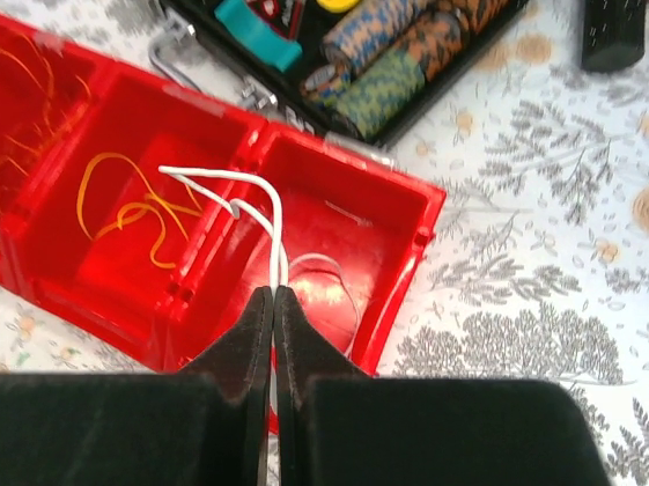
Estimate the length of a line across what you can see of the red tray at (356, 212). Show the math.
Actual size ≈ 17.8 cm
Edge pixels: (109, 343), (205, 96)
Apparent size = √((205 - 109)² + (343 - 96)²) = 265 px
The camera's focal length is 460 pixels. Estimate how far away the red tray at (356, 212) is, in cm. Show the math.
Distance = focal length · actual size / apparent size = 460 · 17.8 / 265 = 30.9 cm
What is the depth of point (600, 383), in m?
0.31
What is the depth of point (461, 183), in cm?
35.1
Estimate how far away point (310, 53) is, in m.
0.36
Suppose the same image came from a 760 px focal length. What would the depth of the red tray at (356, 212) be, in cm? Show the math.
Distance = focal length · actual size / apparent size = 760 · 17.8 / 265 = 51.0 cm
